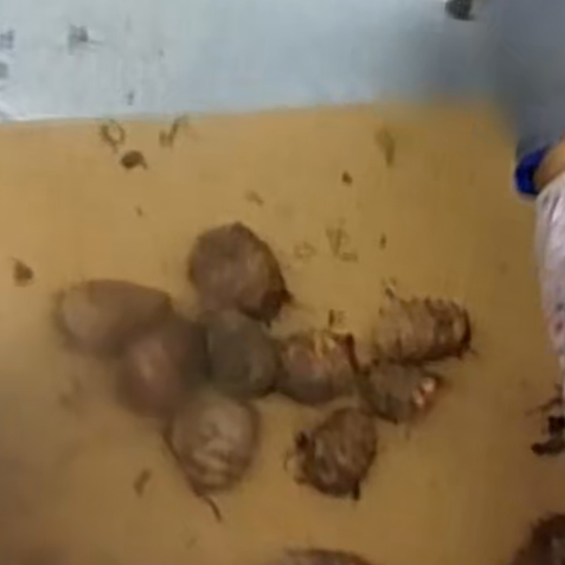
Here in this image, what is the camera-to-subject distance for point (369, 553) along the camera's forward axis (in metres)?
0.563

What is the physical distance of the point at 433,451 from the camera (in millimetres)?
573

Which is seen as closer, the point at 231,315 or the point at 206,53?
the point at 231,315

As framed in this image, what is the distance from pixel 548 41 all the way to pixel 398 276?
157 millimetres

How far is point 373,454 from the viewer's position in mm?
563

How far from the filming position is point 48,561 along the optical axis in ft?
1.783

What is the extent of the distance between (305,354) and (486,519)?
0.458 ft

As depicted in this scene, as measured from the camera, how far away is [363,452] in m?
0.543

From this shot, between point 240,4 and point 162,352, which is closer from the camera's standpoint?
point 162,352

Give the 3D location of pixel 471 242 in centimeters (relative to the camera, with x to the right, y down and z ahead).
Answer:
(10.3, -2.1, 58.3)

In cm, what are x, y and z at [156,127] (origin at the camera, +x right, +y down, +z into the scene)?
(-6.7, -8.1, 56.9)

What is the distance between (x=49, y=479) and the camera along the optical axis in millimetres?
548

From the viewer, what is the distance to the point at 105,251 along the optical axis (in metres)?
0.562

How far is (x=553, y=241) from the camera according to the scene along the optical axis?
455 millimetres

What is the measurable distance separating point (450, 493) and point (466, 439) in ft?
0.102

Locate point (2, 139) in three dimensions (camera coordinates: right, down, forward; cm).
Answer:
(-14.4, -7.3, 55.1)

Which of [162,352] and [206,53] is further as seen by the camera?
[206,53]

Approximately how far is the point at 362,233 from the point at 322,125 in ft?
0.203

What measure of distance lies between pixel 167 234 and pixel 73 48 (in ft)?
0.363

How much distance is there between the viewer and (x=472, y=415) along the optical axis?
575 mm

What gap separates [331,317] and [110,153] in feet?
0.480
